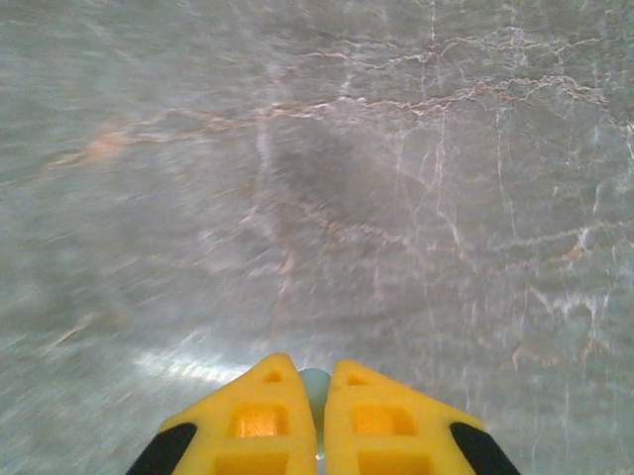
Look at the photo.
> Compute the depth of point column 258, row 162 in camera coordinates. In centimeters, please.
~15.1 centimeters
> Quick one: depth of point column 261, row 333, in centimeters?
~16.5 centimeters
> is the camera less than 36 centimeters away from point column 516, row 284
Yep
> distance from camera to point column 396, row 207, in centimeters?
~15.6 centimeters
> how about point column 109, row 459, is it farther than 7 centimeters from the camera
Yep
